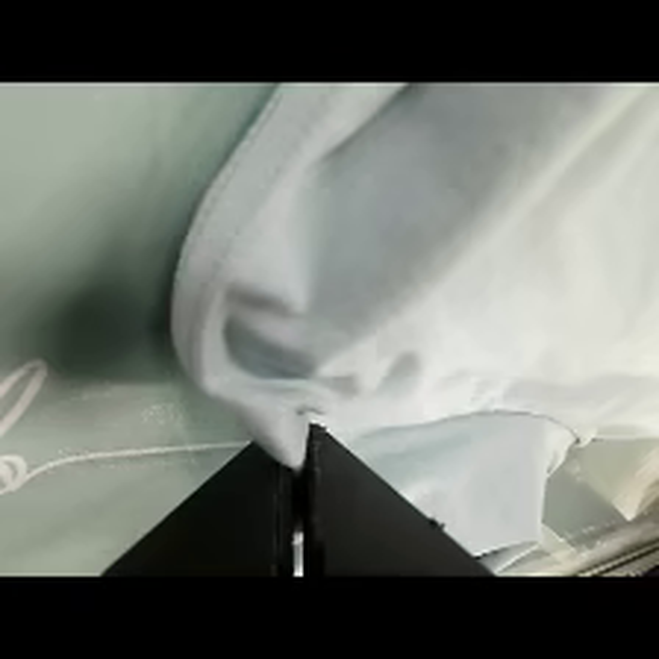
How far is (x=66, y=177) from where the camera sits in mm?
115

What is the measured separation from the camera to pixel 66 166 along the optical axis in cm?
11.4
